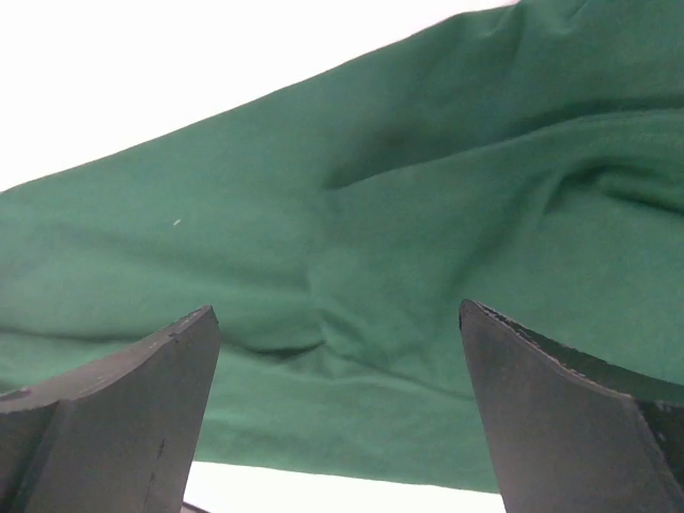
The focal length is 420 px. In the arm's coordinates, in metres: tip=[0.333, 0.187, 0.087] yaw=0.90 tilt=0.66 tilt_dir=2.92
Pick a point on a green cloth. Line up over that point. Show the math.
Green cloth: pixel (493, 159)
Where the gripper would land: (388, 253)
Error right in the image ≈ 0.048 m
Error up in the image ≈ 0.049 m
Image right, in the arm's axes = (cos(yaw), sin(yaw)) = (cos(0.90), sin(0.90)) = (0.622, 0.783)
Image up, in the arm's axes = (-sin(yaw), cos(yaw)) = (-0.783, 0.622)
Move = error right × image right + error up × image up = 0.048 × (0.622, 0.783) + 0.049 × (-0.783, 0.622) = (-0.009, 0.068) m
Goal = tip + move = (0.333, 0.187) + (-0.009, 0.068) = (0.324, 0.255) m
Distance to move = √((-0.009)² + 0.068²) = 0.069 m
Lined up before moving (within 0.02 m)? 0.069 ≥ 0.02, so no
